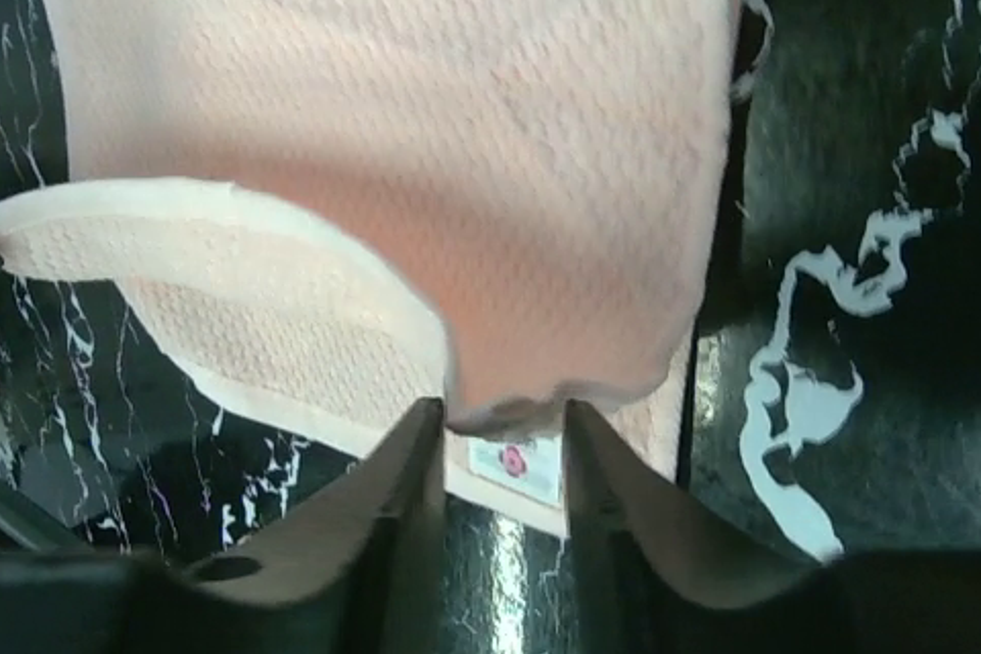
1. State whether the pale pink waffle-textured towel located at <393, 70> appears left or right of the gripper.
left
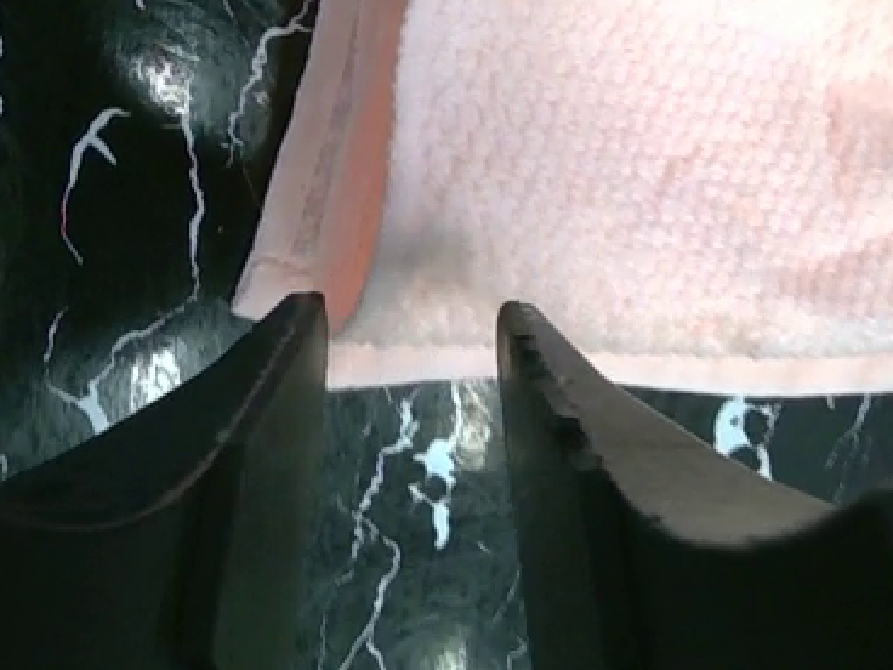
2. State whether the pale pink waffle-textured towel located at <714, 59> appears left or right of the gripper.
right
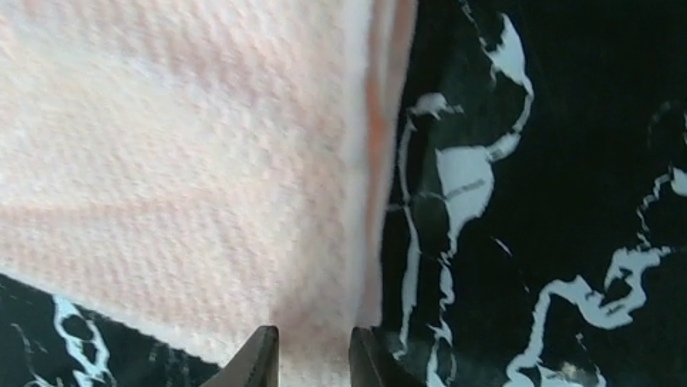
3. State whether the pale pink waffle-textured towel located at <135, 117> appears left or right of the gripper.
left
